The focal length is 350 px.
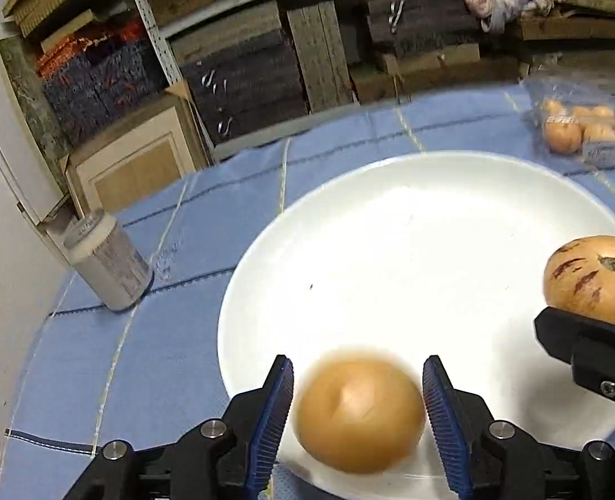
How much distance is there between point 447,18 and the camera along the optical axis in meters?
0.93

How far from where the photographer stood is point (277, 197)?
36.6cm

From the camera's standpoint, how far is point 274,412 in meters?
0.09

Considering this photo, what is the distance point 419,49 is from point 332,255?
1.08 m

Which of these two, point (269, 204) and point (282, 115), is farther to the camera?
point (282, 115)

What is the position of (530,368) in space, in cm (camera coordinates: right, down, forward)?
(11.2, 6.0, 14.1)

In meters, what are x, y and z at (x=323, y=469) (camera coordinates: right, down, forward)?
(0.004, 0.089, 0.120)

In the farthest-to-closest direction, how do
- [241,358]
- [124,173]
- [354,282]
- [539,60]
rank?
[124,173] > [539,60] > [354,282] > [241,358]

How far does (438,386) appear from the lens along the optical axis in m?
0.09

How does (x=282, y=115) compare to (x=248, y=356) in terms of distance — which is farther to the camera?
(x=282, y=115)

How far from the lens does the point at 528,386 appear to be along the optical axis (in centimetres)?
13.4

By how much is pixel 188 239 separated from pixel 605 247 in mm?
370

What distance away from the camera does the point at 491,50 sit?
0.99 m

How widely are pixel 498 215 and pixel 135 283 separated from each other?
32.9 centimetres

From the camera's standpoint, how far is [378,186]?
274 mm

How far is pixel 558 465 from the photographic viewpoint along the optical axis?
5.2cm

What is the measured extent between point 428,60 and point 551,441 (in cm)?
121.8

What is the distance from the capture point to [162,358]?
24.8 cm

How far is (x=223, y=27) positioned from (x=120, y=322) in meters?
1.08

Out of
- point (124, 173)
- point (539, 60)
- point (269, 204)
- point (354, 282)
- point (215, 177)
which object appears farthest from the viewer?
point (124, 173)

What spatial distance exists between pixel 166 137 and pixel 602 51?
1.68 metres

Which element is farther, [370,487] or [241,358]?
[241,358]

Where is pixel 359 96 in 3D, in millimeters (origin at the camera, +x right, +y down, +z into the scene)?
(168, -550, 1135)
